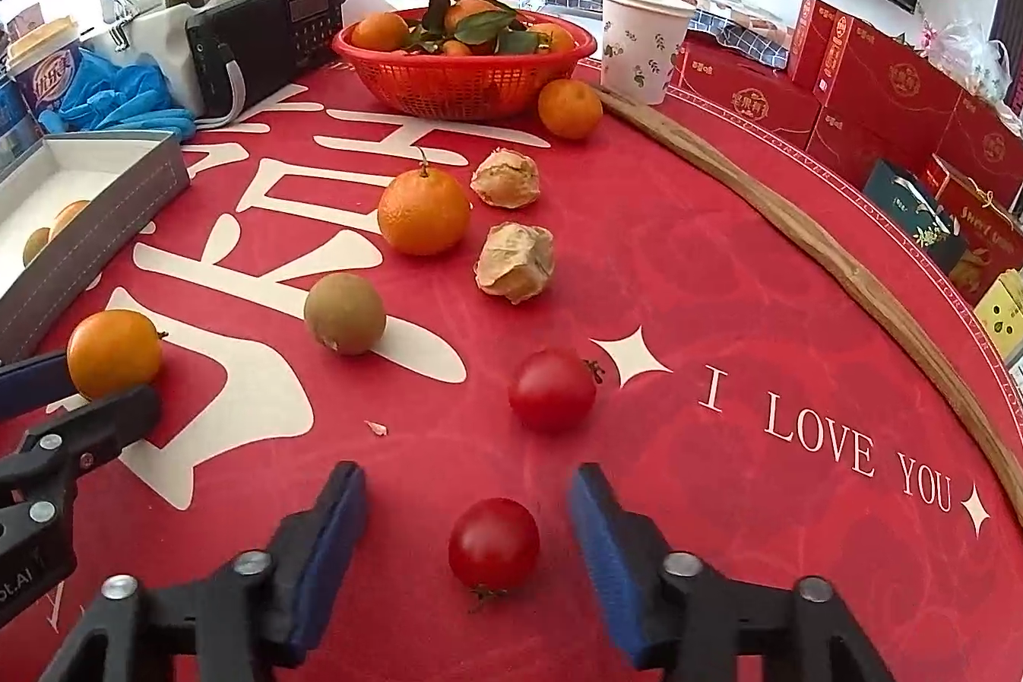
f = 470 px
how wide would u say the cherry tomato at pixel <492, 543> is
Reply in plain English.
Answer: Close to 0.022 m.
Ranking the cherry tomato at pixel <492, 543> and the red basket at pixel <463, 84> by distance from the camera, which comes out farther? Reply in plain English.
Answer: My answer is the red basket.
